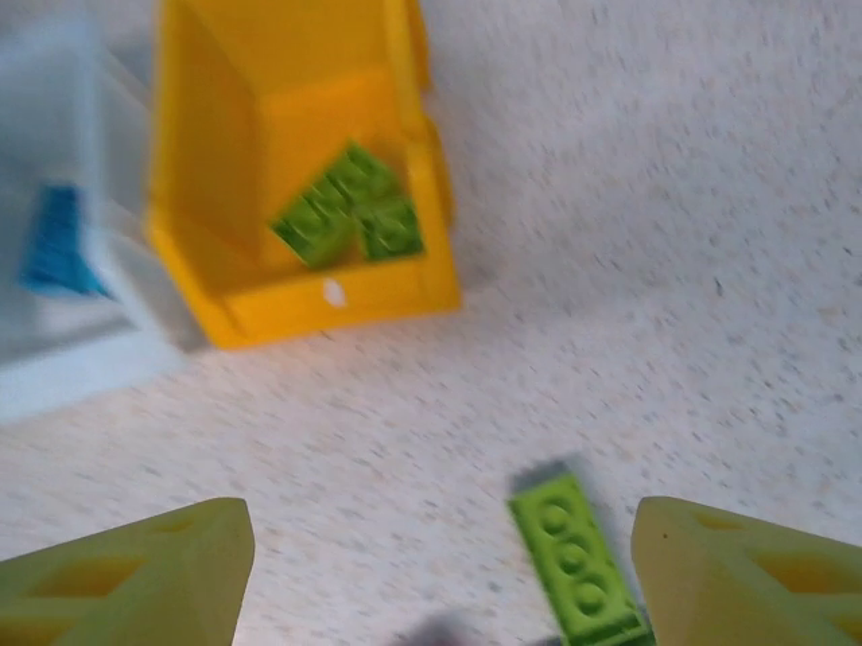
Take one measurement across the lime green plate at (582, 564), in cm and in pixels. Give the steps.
Actual size: about 3.1 cm
Opposite edges: (543, 586), (612, 556)
Size in pixels = sqrt((612 - 543)^2 + (586 - 556)^2) = 75 px
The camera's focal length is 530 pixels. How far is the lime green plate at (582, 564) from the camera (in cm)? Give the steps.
Depth = focal length * actual size / size in pixels = 530 * 3.1 / 75 = 21.9 cm
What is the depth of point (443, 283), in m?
0.23
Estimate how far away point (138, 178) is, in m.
0.25
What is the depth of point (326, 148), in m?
0.30
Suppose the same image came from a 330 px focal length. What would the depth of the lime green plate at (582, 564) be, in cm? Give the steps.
Depth = focal length * actual size / size in pixels = 330 * 3.1 / 75 = 13.6 cm
